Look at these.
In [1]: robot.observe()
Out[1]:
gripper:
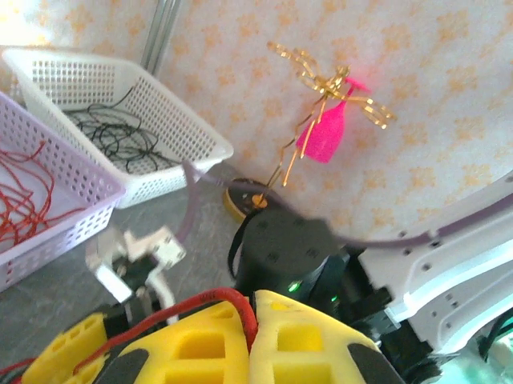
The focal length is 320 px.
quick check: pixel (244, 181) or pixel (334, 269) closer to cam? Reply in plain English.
Looking at pixel (244, 181) and pixel (334, 269), the camera sits closer to pixel (334, 269).

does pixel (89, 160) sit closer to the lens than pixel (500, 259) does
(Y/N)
N

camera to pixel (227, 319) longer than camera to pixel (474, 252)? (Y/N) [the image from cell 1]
N

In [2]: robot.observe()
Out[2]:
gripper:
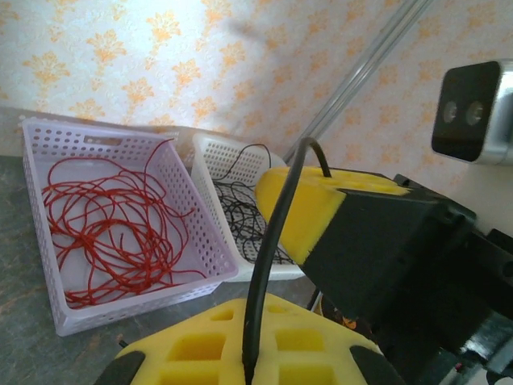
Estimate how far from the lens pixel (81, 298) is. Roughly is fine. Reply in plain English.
The estimated depth of pixel (81, 298) from the camera is 41 cm.

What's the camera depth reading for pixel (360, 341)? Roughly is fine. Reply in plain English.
Judging by eye, pixel (360, 341) is 6 cm from the camera.

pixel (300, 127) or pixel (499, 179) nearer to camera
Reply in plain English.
In this photo, of pixel (300, 127) and pixel (499, 179), the one closer to the camera is pixel (499, 179).

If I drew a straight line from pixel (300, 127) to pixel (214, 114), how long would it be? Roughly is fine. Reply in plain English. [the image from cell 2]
Measured point to point, pixel (300, 127) and pixel (214, 114) are 28 cm apart.

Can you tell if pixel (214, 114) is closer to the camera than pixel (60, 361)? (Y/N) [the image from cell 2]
N

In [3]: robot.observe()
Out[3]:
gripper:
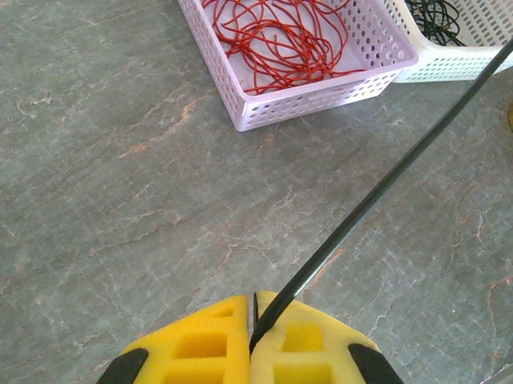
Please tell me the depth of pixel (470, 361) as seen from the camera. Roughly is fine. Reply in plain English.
In camera coordinates, pixel (470, 361) has a depth of 35 cm.

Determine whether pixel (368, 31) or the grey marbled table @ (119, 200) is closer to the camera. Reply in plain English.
Of pixel (368, 31) and the grey marbled table @ (119, 200), the one in front from the camera's view is the grey marbled table @ (119, 200).

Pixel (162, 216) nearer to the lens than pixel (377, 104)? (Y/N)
Y

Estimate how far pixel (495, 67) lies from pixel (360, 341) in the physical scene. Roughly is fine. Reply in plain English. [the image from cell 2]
Pixel (360, 341) and pixel (495, 67) sit about 12 cm from each other.

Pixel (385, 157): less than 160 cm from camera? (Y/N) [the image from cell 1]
Y

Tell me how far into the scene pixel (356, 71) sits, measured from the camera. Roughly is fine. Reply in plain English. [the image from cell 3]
Pixel (356, 71) has a depth from the camera of 47 cm.

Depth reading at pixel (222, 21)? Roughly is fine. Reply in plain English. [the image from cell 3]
Pixel (222, 21) is at a depth of 47 cm.

